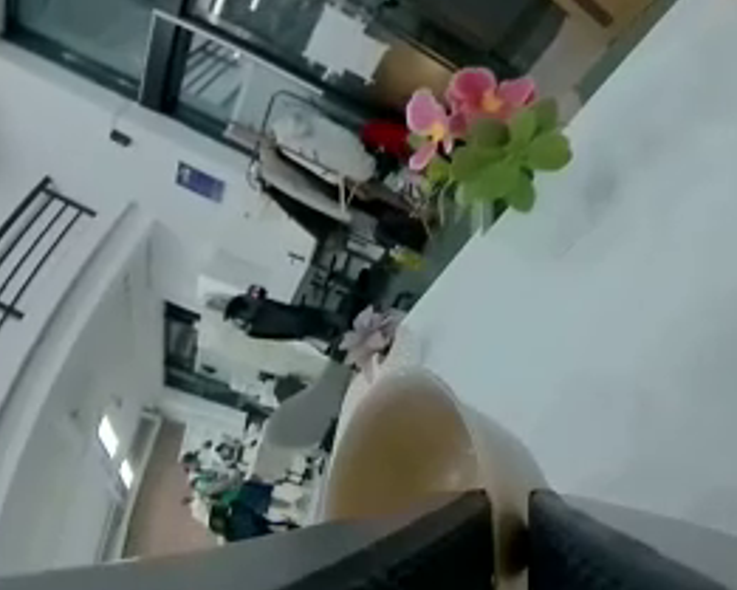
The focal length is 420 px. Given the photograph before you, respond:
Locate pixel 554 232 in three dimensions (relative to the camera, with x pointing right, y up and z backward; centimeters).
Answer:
(16.5, 5.7, -35.8)

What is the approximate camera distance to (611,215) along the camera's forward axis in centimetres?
28.9

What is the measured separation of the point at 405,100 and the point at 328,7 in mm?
972

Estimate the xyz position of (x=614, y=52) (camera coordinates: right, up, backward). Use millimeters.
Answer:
(1287, 1399, -1925)

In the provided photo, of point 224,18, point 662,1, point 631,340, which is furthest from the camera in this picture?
point 224,18

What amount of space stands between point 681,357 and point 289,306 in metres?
2.712

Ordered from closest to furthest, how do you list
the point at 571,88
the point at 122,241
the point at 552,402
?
1. the point at 552,402
2. the point at 571,88
3. the point at 122,241

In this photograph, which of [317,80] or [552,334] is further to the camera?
[317,80]

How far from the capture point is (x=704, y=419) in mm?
164

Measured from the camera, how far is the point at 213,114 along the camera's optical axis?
410.9cm

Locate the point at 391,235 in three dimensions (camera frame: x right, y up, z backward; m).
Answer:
(0.179, 0.499, -3.658)

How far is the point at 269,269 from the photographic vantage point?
196.54 inches

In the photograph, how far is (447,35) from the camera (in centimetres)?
301.9

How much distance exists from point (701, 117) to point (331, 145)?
3.442 meters

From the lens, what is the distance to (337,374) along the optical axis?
1909 millimetres

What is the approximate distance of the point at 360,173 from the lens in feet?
11.078

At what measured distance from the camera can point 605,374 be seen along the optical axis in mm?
241

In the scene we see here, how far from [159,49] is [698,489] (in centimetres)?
456.5

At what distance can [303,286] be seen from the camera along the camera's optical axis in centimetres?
462.9

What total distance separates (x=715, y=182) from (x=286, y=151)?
3355 millimetres

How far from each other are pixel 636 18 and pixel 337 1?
2.211 meters

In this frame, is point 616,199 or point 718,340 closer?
point 718,340
